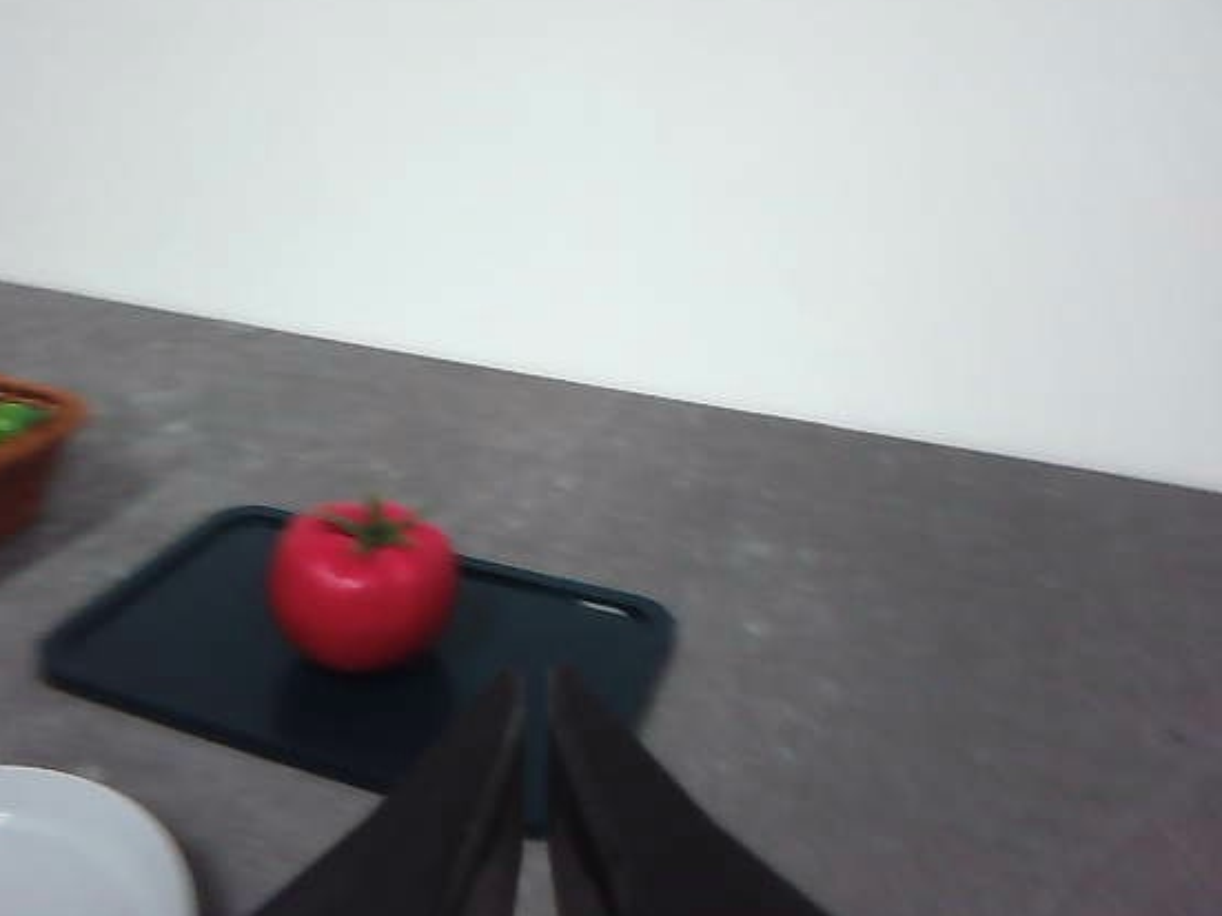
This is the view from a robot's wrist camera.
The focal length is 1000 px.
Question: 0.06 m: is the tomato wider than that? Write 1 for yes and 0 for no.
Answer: 1

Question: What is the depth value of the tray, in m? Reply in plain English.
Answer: The tray has a depth from the camera of 0.467 m.

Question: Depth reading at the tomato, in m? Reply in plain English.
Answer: The tomato is at a depth of 0.421 m.

